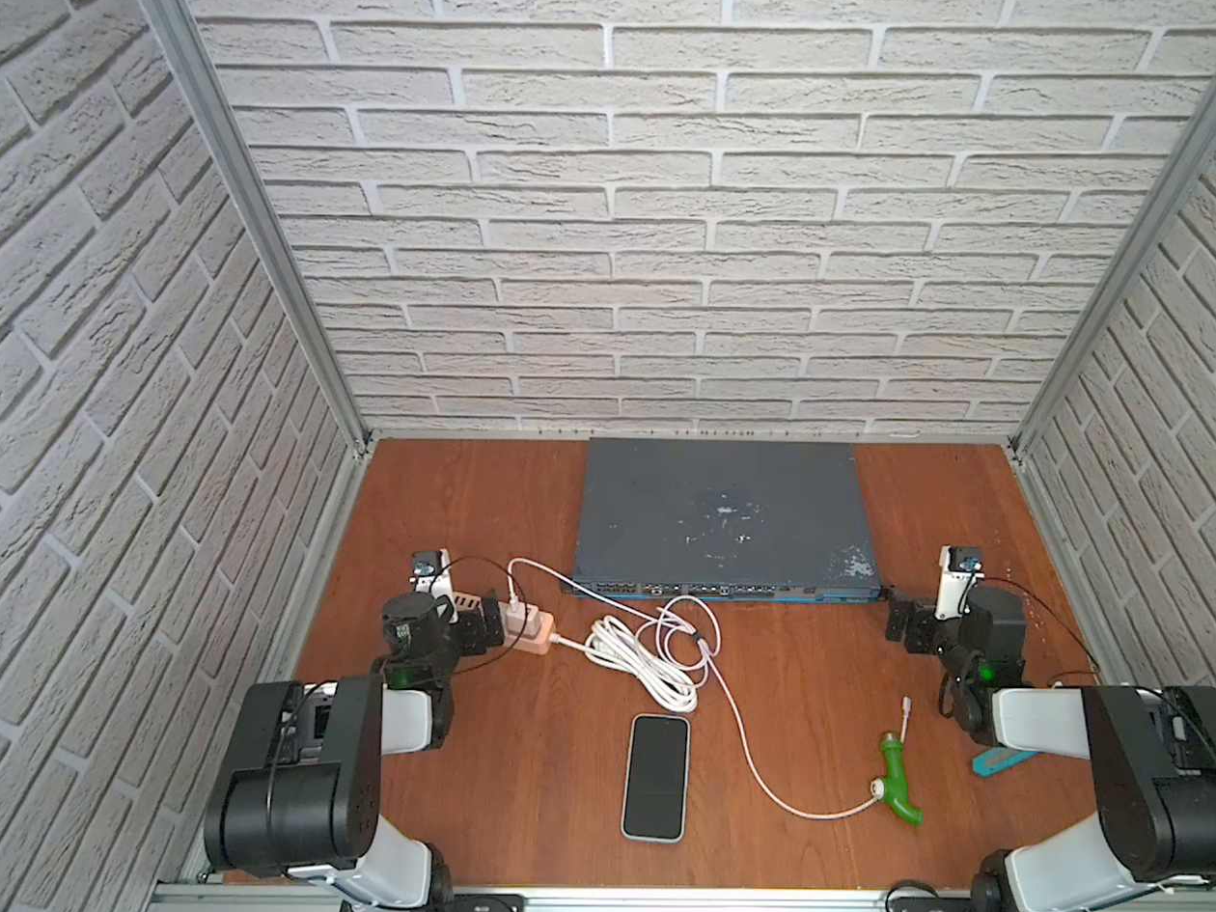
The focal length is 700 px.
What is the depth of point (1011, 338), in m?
1.113
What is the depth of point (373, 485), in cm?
118.0
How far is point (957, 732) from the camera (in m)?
0.901
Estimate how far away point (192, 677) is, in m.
0.834
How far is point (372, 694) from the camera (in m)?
0.508
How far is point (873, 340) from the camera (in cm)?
111.5
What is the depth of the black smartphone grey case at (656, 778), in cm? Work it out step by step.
Actual span ≈ 15.0 cm
Edge pixels: (654, 843), (659, 714)
Span in pixels = √((659 - 654)² + (843 - 714)²) = 129 px
Depth = focal length × actual span / span in pixels = 700 × 15.0 / 129 = 81.4 cm
